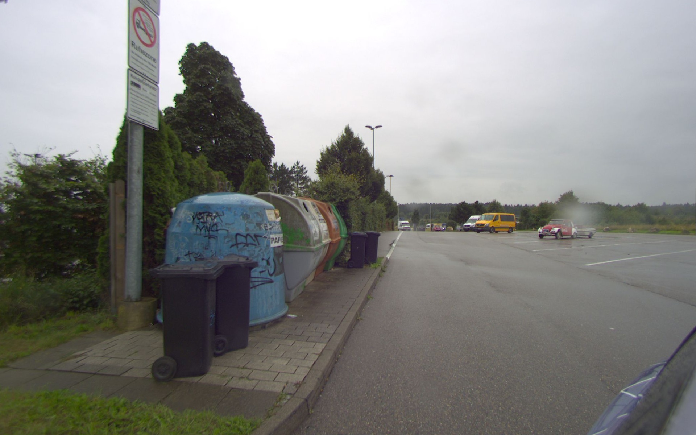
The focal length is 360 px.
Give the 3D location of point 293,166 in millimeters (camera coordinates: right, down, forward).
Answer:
(-9027, -8132, 64487)

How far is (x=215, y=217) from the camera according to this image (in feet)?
13.6

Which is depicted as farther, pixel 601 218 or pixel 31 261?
pixel 601 218

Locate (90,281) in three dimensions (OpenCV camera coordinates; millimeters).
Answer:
(-3969, 1019, 5641)

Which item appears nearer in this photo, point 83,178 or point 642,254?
point 83,178

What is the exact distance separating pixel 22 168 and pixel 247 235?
4948mm

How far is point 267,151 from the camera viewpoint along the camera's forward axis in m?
12.7

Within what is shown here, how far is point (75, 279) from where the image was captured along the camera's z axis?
21.5 ft

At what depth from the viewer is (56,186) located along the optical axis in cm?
621

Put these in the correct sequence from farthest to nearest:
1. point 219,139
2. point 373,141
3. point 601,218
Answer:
point 601,218, point 373,141, point 219,139

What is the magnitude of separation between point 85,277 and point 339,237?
15.8 ft

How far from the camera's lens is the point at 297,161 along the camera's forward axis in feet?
212

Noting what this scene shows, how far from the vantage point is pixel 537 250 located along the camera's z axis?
16.0 metres

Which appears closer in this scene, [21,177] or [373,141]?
[21,177]

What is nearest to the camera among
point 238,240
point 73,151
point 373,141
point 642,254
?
point 238,240

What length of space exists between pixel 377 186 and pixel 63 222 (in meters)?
22.8

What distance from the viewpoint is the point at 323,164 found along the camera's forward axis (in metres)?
20.6

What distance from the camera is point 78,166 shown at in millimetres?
6718

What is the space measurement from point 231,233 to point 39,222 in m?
4.43

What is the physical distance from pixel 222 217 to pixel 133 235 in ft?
6.84

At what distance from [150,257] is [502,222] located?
41632 millimetres

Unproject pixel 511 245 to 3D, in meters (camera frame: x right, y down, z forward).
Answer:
(8.79, 1.61, 18.80)

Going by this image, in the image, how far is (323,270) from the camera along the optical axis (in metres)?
8.57
